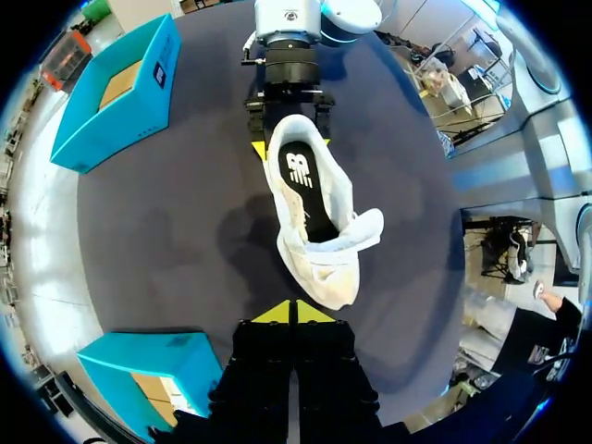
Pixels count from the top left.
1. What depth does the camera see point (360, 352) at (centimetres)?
33.0 centimetres
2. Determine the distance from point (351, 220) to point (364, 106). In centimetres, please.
29.4 centimetres
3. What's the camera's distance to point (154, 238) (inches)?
11.5 inches
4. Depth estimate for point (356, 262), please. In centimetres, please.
26.0 centimetres
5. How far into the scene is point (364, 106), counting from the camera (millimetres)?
354 millimetres
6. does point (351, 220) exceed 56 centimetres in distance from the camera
no
